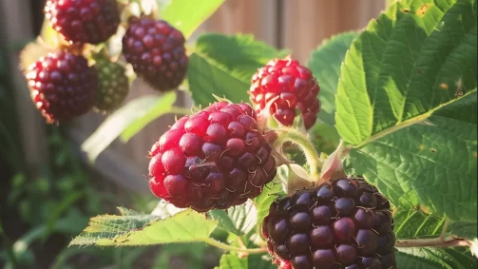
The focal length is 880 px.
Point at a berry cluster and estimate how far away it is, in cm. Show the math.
Position in the image: (105, 76)
Endpoints: (26, 72), (181, 34)
Apparent size = √((181 − 26)² + (72 − 34)²) = 160 px
Real size ≈ 4.1 cm
Depth = focal length × real size ÷ apparent size = 880 × 4.1 ÷ 160 = 22.5 cm
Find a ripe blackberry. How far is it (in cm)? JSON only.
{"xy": [336, 250], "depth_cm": 15.5}
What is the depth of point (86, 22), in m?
0.219
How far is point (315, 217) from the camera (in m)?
0.154
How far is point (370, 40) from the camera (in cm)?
17.0
